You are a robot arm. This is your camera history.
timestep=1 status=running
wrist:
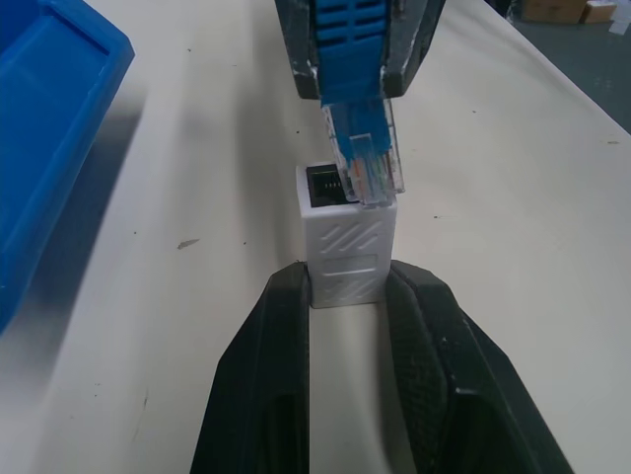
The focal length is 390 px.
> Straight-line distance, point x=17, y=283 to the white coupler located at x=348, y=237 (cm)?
6.8 cm.
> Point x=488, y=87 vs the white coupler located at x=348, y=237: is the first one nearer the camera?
No.
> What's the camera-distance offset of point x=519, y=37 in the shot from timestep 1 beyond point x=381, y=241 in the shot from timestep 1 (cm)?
12.2 cm.
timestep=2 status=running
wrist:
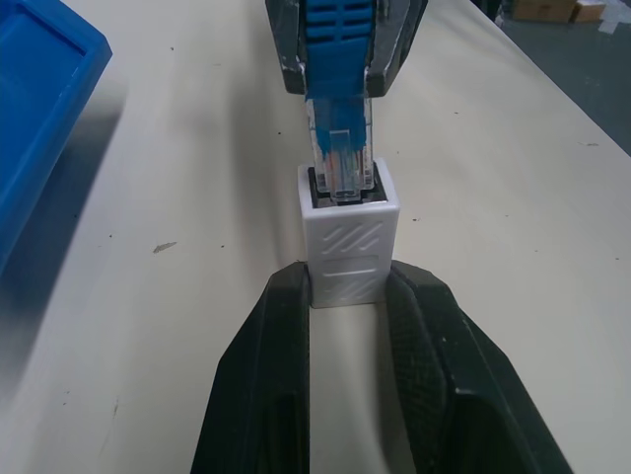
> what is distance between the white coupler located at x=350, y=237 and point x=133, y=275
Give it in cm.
6.7 cm.
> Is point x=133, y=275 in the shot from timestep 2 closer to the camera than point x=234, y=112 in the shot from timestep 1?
Yes.
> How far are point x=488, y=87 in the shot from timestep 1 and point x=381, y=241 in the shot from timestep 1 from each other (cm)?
13.0 cm.
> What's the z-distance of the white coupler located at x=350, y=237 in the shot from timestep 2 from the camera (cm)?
8.6 cm.
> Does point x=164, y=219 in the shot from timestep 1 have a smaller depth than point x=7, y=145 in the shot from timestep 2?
No.
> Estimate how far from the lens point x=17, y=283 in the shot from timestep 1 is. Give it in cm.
7.6 cm.
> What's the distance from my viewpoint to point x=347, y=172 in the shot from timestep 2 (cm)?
8.0 cm.
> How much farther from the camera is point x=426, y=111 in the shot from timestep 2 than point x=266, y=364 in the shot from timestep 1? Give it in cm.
9.8 cm.
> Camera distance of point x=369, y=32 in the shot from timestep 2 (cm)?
6.5 cm.
